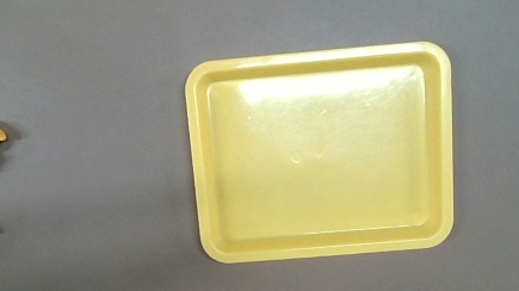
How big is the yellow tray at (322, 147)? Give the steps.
Real span ≈ 33.0 cm
Opposite edges: (194, 163), (451, 142)
Span in the image = √((451 − 194)² + (163 − 142)²) = 258 px
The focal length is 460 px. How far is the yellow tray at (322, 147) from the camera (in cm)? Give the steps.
Depth = focal length × real span ÷ span in the image = 460 × 33.0 ÷ 258 = 58.8 cm
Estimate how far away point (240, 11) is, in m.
0.590
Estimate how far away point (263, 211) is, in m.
0.631
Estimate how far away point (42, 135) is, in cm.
63.0
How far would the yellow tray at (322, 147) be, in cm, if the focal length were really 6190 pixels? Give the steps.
Depth = focal length × real span ÷ span in the image = 6190 × 33.0 ÷ 258 = 791.7 cm
